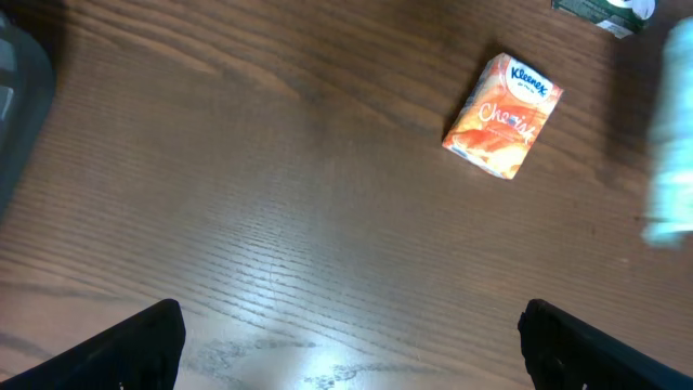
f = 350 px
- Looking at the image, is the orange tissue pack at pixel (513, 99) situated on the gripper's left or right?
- right
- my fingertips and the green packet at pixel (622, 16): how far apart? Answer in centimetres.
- 29.6 cm
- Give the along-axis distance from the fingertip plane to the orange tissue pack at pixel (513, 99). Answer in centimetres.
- 17.4 cm
